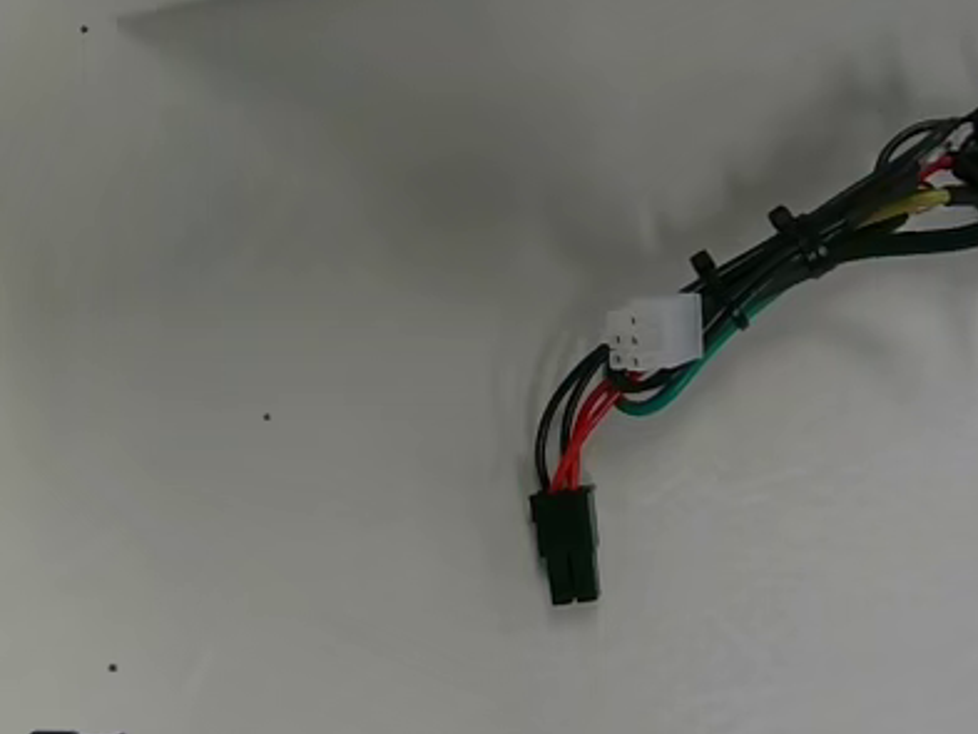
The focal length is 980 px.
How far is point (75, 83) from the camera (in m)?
0.247
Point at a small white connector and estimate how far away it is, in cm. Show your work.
Location: (658, 332)
Edges: (647, 296), (657, 372)
Apparent size = sqrt((657 - 647)^2 + (372 - 296)^2) = 77 px
Real size: about 1.6 cm
Depth = focal length * real size / apparent size = 980 * 1.6 / 77 = 20.4 cm
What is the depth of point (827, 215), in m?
0.214
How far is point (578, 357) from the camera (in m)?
0.236
